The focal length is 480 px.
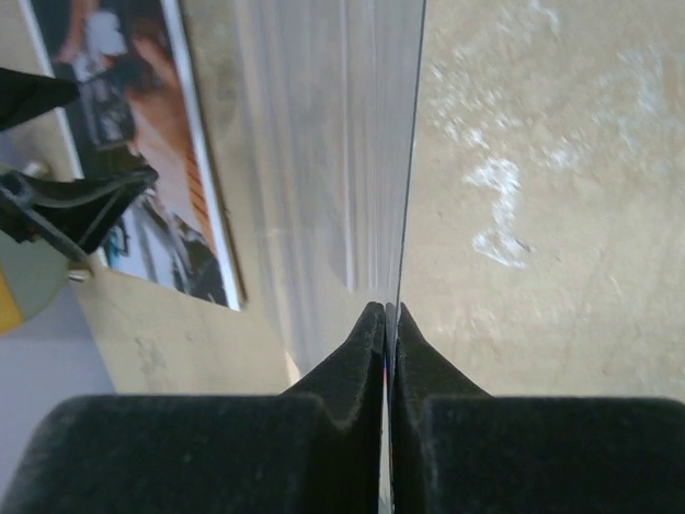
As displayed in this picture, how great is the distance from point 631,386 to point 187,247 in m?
0.40

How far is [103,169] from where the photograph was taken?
0.56 meters

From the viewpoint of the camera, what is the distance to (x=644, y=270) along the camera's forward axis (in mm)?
208

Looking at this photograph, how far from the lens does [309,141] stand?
330 mm

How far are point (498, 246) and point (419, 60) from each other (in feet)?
0.36

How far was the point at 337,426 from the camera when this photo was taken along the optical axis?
0.138 ft

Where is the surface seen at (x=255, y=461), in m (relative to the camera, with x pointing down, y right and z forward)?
(0.013, -0.006, 0.032)

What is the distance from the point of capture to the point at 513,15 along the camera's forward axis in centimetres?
21.4

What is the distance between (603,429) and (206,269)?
46.7cm

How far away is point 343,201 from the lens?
326mm

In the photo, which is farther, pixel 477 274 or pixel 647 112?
pixel 477 274

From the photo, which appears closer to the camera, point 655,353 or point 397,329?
point 397,329

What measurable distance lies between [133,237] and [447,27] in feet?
1.46

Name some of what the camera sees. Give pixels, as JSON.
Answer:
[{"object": "clear pane", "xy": [356, 189]}]

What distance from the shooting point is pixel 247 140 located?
37.5 cm

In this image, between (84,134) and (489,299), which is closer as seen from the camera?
(489,299)

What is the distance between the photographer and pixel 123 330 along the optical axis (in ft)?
2.30

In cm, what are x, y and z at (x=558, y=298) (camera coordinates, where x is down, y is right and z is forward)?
(2.2, 11.5, 24.2)
